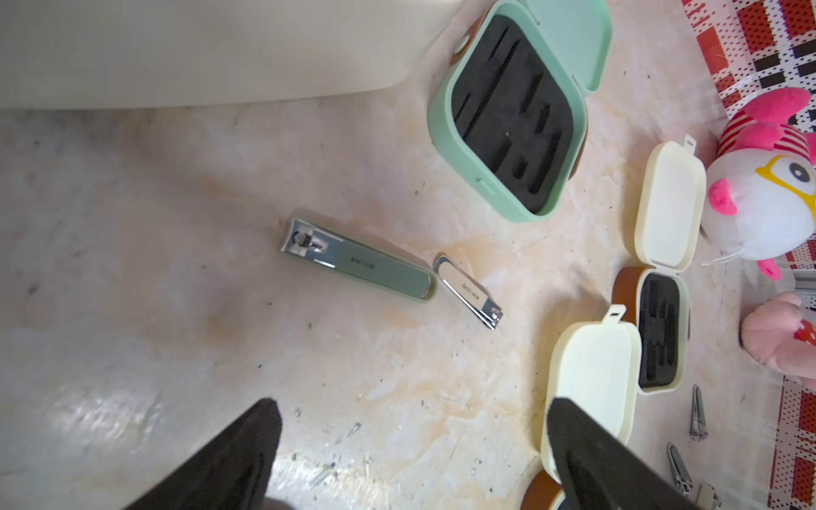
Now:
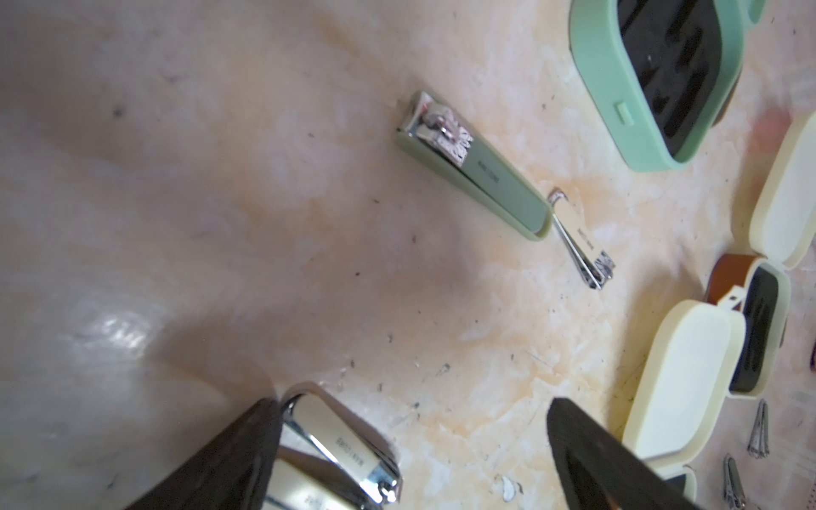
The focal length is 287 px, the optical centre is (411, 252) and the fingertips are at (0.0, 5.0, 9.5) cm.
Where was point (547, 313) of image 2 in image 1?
[451, 358]
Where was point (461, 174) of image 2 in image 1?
[339, 271]
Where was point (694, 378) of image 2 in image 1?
[602, 387]
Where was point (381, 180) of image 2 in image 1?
[272, 286]
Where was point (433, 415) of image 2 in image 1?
[351, 470]
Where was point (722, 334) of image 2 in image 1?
[622, 343]
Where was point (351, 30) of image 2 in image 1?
[230, 179]
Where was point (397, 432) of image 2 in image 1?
[316, 492]
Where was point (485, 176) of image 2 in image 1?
[360, 267]
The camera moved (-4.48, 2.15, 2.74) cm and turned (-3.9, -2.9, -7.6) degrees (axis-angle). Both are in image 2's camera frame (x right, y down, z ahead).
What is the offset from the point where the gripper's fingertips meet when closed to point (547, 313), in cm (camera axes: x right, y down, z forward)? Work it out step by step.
In image 1: (451, 358)
Lens distortion: small
Corrected for the turn = (451, 358) rotated by (3.9, 2.9, 7.6) degrees = (452, 342)
Disparity in x = 452 − 547 = -95 px
Pixels from centre = 452 − 411 = 41 px
Depth = (focal length × move right − pixels from centre × move ahead) ÷ disparity = (287 × (-4.48) − 41 × 2.74) ÷ (-95) = (-1285.76 − 112.34) ÷ (-95) = -1398.1 ÷ (-95) = 14.7 cm
Right of the camera ≈ 7.0 cm
Down from the camera ≈ 2.9 cm
From the fingertips = (right, down, depth) − fingertips = (7.0, 2.9, 14.7) − (0.0, 5.0, 9.5) = (7.0, -2.1, 5.2) cm
Is that point where the fingertips would close? no
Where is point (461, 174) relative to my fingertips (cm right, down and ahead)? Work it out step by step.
In image 1: (339, 271)
Lens distortion: small
Corrected for the turn = (339, 271) rotated by (3.9, 2.9, 7.6) degrees = (354, 243)
Disparity in x = 354 − 461 = -107 px
Pixels from centre = 354 − 411 = -57 px
Depth = (focal length × move right − pixels from centre × move ahead) ÷ disparity = (287 × (-4.48) − (-57) × 2.74) ÷ (-107) = (-1285.76 − (-156.18)) ÷ (-107) = -1129.58 ÷ (-107) = 10.6 cm
Right of the camera ≈ 1.9 cm
Down from the camera ≈ -2.7 cm
From the fingertips = (right, down, depth) − fingertips = (1.9, -2.7, 10.6) − (0.0, 5.0, 9.5) = (1.9, -7.7, 1.1) cm
Is that point where the fingertips would close? no
